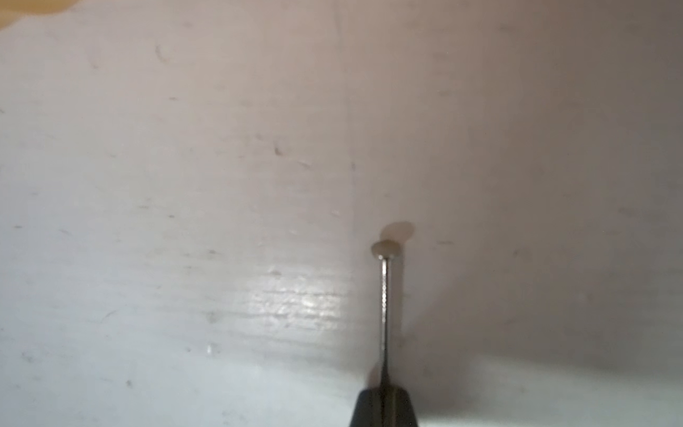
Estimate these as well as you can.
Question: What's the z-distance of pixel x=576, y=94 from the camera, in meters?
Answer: 0.060

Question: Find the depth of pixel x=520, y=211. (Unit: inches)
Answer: 2.7

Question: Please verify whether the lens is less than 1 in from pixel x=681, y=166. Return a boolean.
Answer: False

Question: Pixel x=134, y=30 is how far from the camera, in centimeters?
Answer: 7.7

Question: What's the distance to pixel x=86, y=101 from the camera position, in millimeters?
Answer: 85

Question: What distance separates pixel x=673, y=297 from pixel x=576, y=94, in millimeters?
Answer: 46

